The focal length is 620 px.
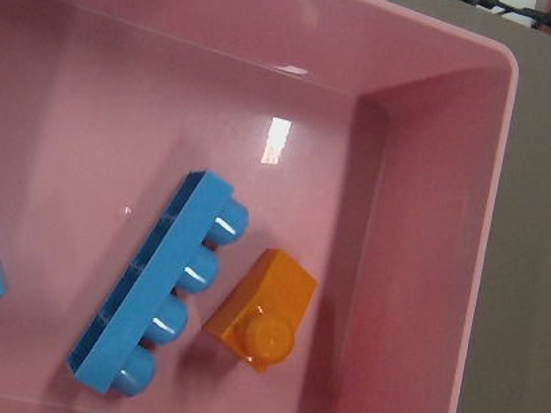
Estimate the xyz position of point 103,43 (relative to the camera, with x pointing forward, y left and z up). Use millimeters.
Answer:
(353, 99, 94)

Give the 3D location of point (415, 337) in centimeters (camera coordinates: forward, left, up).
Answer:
(33.5, -7.3, -6.9)

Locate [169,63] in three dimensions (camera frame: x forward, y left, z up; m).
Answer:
(0.366, 0.063, 0.085)

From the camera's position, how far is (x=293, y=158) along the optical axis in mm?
389

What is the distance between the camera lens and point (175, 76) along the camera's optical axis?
1.203 ft

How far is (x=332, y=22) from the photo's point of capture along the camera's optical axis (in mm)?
333

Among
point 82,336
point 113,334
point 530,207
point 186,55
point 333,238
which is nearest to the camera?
point 113,334

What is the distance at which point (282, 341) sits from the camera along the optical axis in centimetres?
32.3

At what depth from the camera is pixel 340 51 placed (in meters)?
0.361

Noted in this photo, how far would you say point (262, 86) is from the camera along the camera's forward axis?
15.16 inches

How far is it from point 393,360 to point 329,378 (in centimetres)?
5.7

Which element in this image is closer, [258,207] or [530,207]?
[258,207]

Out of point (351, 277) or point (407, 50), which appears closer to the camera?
point (407, 50)

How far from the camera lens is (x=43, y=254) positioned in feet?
1.100

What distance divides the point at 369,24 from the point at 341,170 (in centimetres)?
10.1

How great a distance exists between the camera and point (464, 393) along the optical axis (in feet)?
1.383

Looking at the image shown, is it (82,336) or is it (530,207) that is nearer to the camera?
(82,336)

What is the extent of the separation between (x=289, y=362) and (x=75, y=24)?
236 mm

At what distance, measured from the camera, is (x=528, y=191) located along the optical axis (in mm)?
447

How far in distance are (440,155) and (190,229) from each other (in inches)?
5.68

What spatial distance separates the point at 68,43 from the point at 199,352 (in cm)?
19.4

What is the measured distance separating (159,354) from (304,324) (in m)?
0.091

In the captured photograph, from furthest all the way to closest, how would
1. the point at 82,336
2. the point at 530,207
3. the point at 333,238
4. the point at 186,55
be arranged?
the point at 530,207 > the point at 333,238 > the point at 186,55 > the point at 82,336
